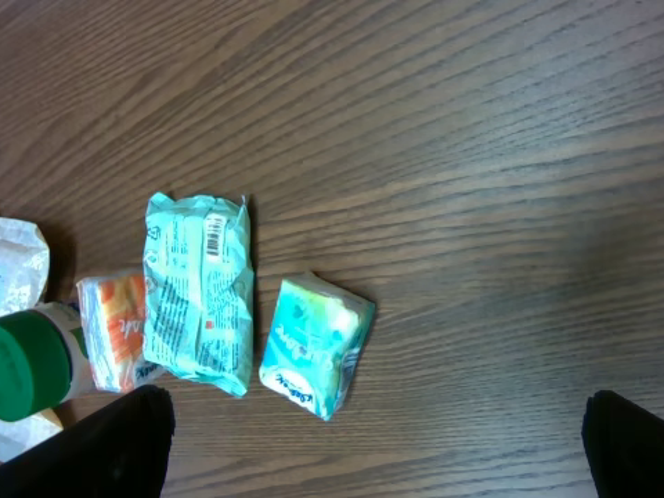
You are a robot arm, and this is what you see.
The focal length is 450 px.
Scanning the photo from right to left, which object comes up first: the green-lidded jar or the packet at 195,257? the packet
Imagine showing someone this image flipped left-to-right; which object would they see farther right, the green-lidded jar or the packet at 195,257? the green-lidded jar
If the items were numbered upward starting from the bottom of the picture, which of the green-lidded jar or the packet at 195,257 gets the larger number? the packet
